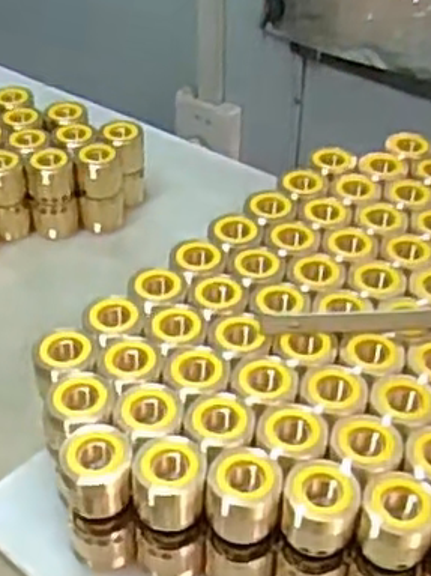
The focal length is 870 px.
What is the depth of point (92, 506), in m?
0.493
